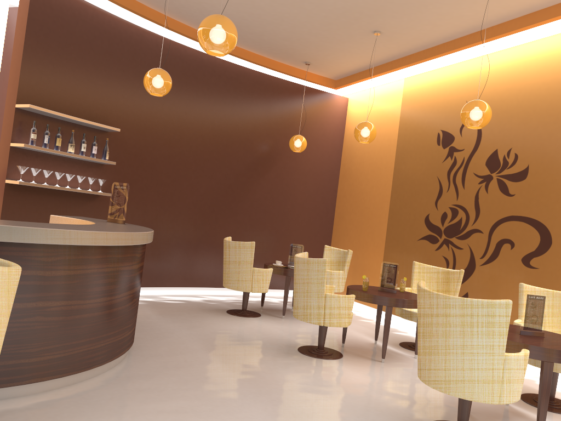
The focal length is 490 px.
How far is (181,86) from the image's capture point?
7.40 metres

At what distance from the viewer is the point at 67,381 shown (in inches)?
133

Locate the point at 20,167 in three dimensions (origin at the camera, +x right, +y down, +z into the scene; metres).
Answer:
(-2.94, -0.49, 5.50)

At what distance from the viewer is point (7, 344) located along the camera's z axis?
3.02m

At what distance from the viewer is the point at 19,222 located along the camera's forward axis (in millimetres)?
3286

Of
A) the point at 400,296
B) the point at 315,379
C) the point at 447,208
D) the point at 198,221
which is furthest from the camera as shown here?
the point at 198,221

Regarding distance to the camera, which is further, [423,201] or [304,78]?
[304,78]

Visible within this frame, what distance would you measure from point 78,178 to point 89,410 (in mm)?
3775

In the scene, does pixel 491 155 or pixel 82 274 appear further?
pixel 491 155

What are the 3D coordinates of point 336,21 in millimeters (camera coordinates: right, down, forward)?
(728, -2470, 6357)

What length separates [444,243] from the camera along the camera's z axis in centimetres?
678

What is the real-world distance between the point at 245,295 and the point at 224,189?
2.09 metres

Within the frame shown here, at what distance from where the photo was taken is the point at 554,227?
17.8 ft

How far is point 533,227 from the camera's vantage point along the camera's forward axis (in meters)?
5.63

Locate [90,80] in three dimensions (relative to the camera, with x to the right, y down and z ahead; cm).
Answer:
(-248, -169, 633)

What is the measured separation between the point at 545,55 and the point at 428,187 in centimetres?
226

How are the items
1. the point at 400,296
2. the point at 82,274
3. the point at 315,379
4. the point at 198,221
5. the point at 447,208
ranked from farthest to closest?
the point at 198,221
the point at 447,208
the point at 400,296
the point at 315,379
the point at 82,274

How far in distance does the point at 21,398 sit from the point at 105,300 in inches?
32.0

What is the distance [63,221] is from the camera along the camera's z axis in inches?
194

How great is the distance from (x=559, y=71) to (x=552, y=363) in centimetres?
370

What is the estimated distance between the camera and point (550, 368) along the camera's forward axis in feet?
11.0

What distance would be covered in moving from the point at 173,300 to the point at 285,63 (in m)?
4.34

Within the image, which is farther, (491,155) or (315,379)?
(491,155)
